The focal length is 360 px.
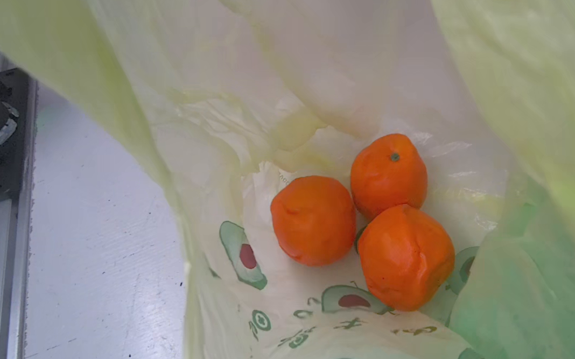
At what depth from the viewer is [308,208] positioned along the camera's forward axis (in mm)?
271

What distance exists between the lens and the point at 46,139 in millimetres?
454

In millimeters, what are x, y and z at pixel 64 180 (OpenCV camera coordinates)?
(-247, 2, 418)

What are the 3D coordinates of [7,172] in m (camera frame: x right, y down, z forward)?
(-0.304, -0.006, 0.414)

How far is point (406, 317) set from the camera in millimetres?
251

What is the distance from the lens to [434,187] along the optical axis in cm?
31.2

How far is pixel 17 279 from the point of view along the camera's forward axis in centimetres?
35.9

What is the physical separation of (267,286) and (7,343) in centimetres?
23.6

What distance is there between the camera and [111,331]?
1.058 ft

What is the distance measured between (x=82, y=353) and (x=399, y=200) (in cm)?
29.3

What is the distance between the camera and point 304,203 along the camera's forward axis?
0.892 feet

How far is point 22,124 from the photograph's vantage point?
0.451 meters

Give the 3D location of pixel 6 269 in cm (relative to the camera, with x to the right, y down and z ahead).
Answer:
(-27.2, 8.3, 36.5)

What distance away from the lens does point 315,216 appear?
26.9 centimetres
